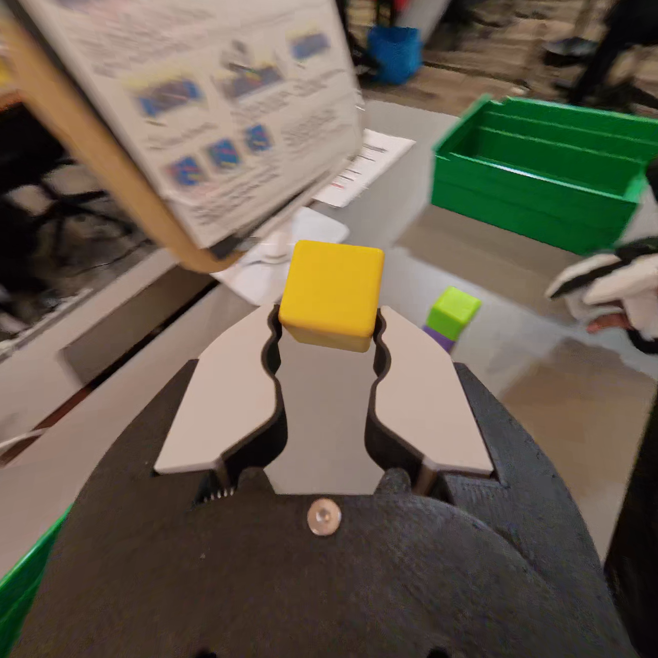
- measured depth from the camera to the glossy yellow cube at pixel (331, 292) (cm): 11.8
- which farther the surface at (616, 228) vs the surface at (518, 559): surface at (616, 228)
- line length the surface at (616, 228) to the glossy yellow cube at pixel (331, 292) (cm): 47.6
